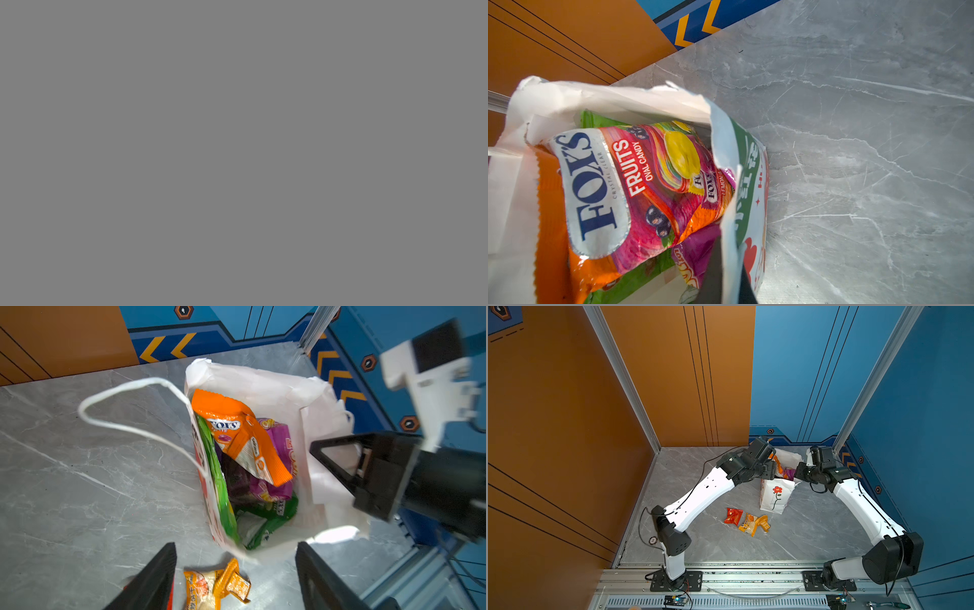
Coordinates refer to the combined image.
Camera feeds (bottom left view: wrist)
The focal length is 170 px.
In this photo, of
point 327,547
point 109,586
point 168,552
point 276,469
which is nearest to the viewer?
point 168,552

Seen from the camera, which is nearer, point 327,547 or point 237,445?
point 237,445

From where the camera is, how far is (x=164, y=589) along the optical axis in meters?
0.08

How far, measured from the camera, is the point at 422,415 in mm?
136

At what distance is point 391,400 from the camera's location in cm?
48.1

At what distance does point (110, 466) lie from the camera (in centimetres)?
36.9

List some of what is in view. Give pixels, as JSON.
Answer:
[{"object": "white cord handle", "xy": [126, 416]}, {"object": "purple plastic packet", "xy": [278, 445]}]

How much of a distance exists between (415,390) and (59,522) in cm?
54.4

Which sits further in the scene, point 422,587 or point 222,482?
point 422,587

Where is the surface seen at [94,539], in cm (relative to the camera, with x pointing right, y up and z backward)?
(-27.0, -15.1, -32.4)

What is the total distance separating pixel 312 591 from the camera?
0.270 feet

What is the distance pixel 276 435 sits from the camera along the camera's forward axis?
10.45 inches

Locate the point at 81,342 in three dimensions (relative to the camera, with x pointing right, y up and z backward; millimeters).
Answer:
(-348, 236, -381)

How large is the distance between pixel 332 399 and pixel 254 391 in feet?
0.33

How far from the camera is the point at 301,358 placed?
24.00 inches

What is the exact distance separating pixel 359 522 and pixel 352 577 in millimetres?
343

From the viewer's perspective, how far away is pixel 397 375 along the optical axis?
149mm

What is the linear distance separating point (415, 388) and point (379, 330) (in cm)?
47.9
